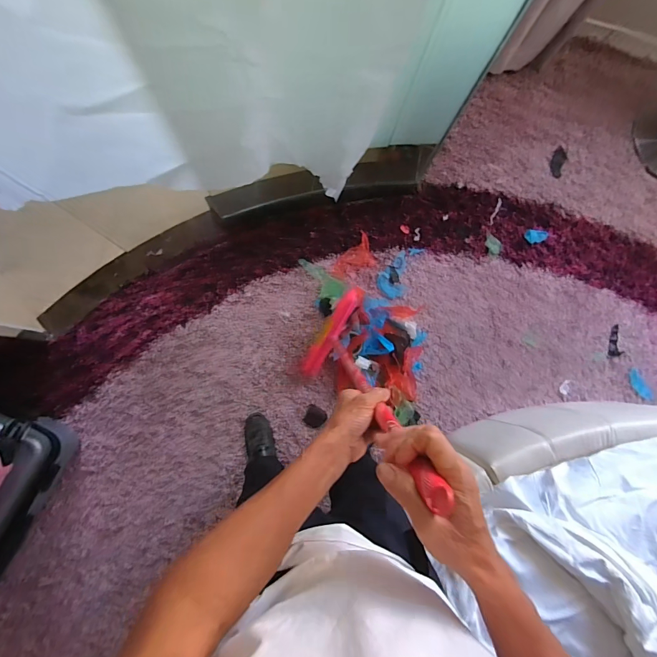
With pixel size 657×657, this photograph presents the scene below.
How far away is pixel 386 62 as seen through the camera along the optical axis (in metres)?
0.648

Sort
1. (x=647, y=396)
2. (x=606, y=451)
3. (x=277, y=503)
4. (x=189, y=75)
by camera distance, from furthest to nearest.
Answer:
(x=647, y=396)
(x=606, y=451)
(x=189, y=75)
(x=277, y=503)

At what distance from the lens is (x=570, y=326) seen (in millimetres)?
1325

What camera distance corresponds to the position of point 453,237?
4.311 feet

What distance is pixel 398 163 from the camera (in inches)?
53.26

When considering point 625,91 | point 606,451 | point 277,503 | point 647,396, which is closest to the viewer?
point 277,503

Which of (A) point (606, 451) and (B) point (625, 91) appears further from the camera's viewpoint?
(B) point (625, 91)

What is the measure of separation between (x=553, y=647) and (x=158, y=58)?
79.7 cm

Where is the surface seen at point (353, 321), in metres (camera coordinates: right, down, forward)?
(0.086, -0.024, 1.196)

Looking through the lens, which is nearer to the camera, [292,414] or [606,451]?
[606,451]

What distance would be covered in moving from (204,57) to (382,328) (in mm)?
898

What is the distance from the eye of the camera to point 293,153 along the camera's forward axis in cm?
81.1

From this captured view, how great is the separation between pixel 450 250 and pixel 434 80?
63.5 cm

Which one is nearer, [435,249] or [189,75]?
[189,75]

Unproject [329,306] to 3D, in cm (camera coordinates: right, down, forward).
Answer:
(0.3, -7.5, 122.9)

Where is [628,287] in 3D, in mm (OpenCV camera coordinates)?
(1180, -163, 1377)

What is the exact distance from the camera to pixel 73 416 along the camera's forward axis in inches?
45.08

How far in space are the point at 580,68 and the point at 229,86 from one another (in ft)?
5.359

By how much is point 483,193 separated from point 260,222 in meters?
0.854

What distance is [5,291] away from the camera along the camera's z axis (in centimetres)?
113.3

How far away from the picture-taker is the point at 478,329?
1.291m

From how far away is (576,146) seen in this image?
1.418m

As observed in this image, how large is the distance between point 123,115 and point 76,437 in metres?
1.026
